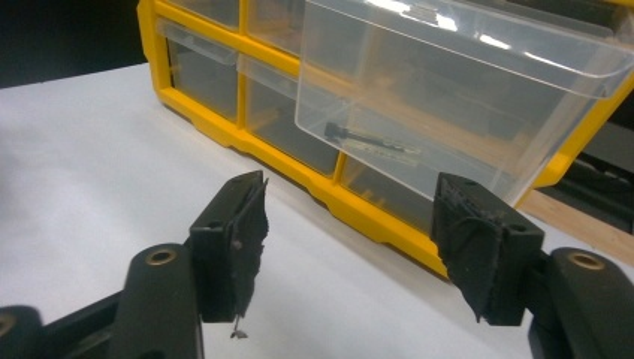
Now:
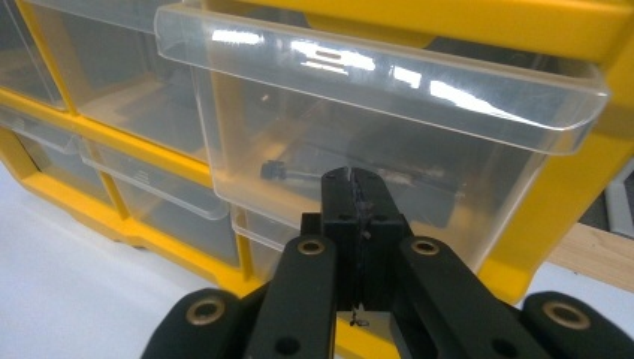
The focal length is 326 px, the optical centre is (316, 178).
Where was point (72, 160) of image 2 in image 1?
[212, 76]
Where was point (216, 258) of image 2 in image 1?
[311, 166]
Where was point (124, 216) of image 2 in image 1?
[241, 126]
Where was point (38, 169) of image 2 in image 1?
[172, 85]
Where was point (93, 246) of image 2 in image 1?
[209, 147]
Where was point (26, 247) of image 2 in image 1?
[160, 137]
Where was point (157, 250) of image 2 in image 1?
[262, 156]
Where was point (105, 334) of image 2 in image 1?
hidden
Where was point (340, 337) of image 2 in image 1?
[404, 233]
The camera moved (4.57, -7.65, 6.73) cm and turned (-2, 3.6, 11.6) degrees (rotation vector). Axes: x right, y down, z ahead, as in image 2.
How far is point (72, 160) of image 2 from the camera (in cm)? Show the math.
In image 1: (212, 76)
Lens distortion: small
With the camera's turn undone = (212, 76) rotated by (2, -3.6, -11.6) degrees = (167, 87)
Parallax in x = 167 - 72 = 95 px
Pixels from centre = 167 - 316 = -149 px
Depth = (focal length × move right - pixels from centre × move ahead) / parallax = (326 × 4.57 - (-149) × 6.73) / 95 = (1489.82 - (-1002.77)) / 95 = 2492.59 / 95 = 26.2 cm
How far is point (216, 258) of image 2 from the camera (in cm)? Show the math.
In image 1: (311, 166)
Lens distortion: small
With the camera's turn undone = (311, 166) rotated by (2, -3.6, -11.6) degrees = (287, 158)
Parallax in y = 158 - 258 = -100 px
Pixels from centre = 158 - 178 = -20 px
Depth = (focal length × move down - pixels from centre × move ahead) / parallax = (326 × (-7.65) - (-20) × 6.73) / (-100) = (-2493.9 - (-134.6)) / (-100) = -2359.3 / (-100) = 23.6 cm
